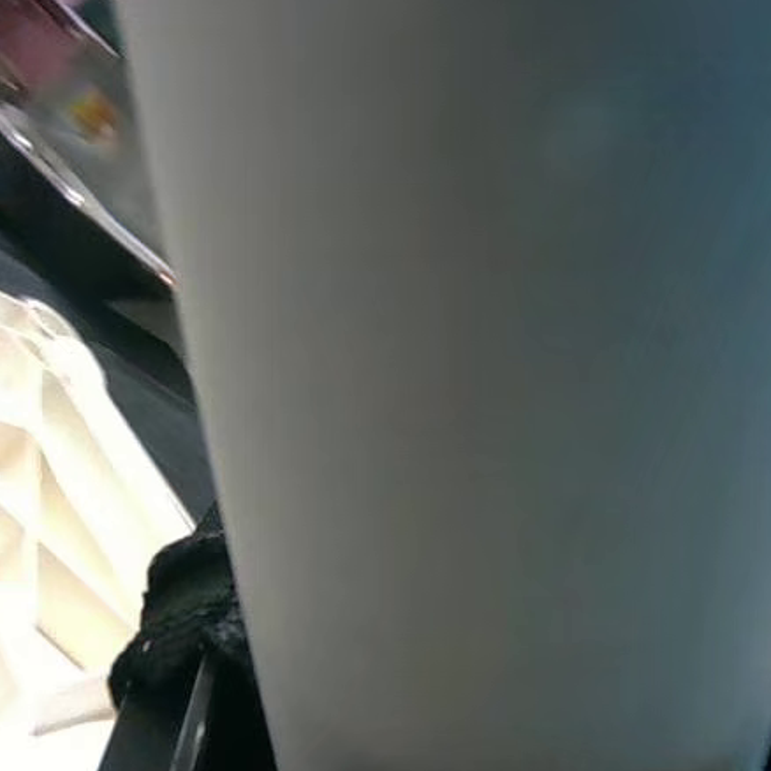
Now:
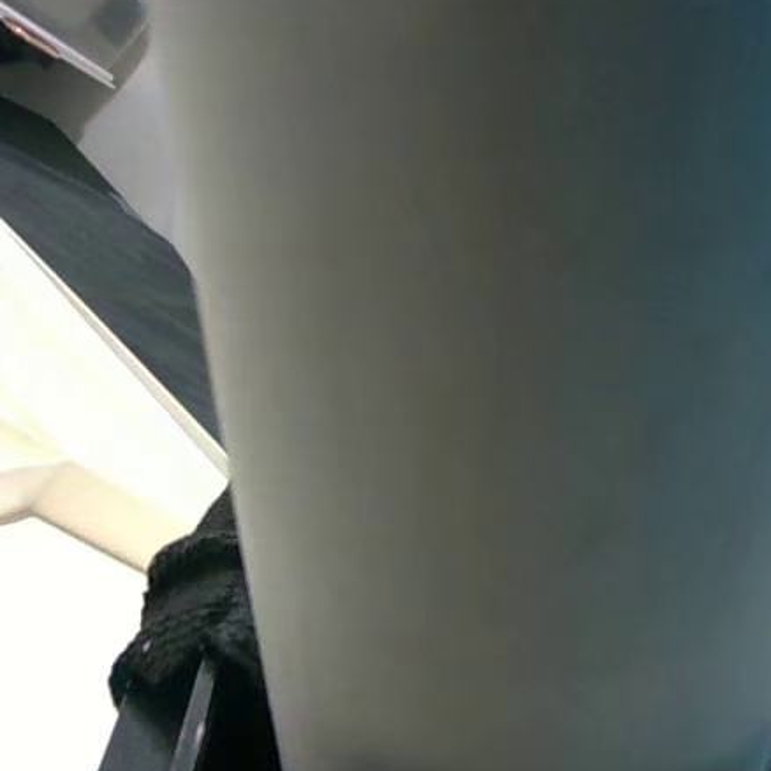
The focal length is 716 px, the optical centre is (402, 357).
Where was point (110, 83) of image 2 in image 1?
hidden
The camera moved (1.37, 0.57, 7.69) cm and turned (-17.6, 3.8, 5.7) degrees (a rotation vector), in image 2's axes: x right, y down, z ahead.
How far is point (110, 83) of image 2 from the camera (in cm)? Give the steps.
Same point in image 1: hidden, so can't triangulate
Depth ≈ 83.5 cm
